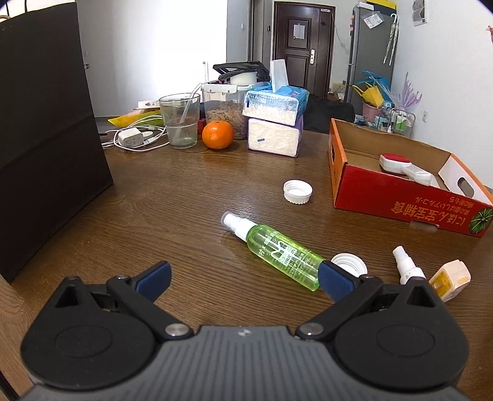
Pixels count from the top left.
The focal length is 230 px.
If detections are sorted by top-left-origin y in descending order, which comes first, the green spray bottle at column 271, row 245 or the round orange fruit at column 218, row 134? the green spray bottle
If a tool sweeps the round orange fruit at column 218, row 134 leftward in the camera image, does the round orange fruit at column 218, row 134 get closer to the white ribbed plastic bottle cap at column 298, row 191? no
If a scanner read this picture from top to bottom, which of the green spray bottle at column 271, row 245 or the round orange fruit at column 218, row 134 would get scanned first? the round orange fruit
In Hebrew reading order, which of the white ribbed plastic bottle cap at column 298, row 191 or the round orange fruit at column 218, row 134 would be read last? the round orange fruit
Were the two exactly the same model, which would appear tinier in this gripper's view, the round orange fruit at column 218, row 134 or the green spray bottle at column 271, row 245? the round orange fruit
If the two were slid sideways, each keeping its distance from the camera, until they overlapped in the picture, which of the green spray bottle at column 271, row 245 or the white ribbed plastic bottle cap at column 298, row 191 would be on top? the green spray bottle
